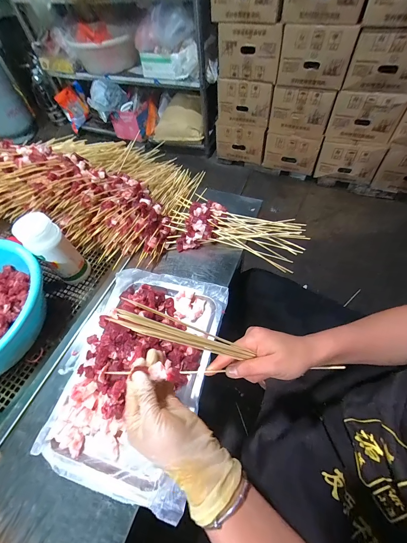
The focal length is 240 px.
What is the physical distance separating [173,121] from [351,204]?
1.16m

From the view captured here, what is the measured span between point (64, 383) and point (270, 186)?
155.5 centimetres

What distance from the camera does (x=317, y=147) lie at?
4.120ft

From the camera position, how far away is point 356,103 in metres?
1.15

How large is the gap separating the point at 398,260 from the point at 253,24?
4.468 feet

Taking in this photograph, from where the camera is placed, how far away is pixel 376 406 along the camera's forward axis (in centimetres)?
34.4

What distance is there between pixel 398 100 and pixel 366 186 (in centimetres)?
39.8

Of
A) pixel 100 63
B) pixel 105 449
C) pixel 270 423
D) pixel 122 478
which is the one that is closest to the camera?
pixel 122 478

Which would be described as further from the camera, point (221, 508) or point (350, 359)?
point (350, 359)

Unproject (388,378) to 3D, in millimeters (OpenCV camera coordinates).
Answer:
(270, 157, 352)

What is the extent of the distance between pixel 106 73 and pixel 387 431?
1939mm

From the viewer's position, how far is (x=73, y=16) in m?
1.49

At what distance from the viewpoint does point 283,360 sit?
0.28m

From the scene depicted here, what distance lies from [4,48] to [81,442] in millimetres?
2541

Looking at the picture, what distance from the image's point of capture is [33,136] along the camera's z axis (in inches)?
80.03

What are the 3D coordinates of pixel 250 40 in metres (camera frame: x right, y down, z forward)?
(0.206, -1.014, 1.059)

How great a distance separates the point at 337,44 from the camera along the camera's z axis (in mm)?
1045

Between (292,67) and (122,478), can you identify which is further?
(292,67)

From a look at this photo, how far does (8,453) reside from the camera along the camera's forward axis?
35.2 centimetres

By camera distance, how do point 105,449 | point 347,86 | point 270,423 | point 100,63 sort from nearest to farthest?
point 105,449 → point 270,423 → point 347,86 → point 100,63

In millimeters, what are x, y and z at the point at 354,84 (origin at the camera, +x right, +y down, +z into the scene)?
(699, -867, 1115)

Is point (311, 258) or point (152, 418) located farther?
point (311, 258)

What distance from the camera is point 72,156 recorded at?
0.48 metres
